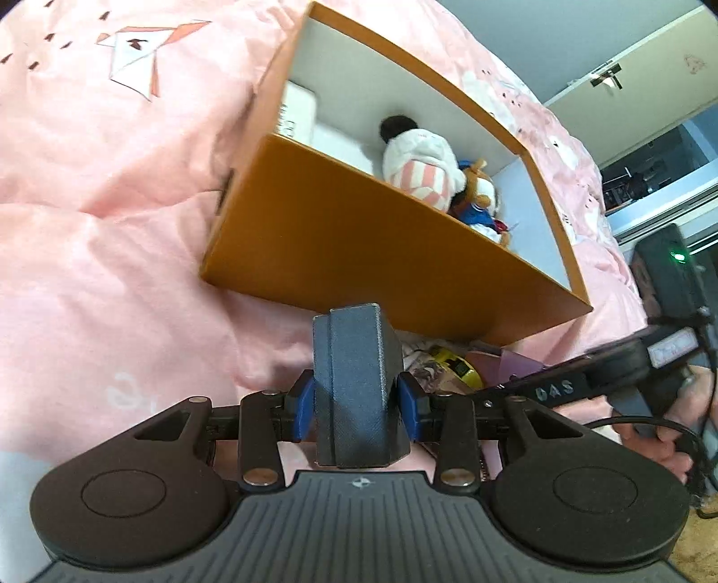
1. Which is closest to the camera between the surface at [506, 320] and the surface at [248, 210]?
That would be the surface at [248, 210].
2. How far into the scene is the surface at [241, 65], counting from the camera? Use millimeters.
Maybe 236 millimetres.
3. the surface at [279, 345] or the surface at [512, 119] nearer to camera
The surface at [279, 345], I think.
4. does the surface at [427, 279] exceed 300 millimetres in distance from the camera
no
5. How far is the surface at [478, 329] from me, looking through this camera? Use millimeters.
Estimated at 268 millimetres.
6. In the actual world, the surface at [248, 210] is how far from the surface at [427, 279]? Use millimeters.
Somewhere around 106 millimetres.
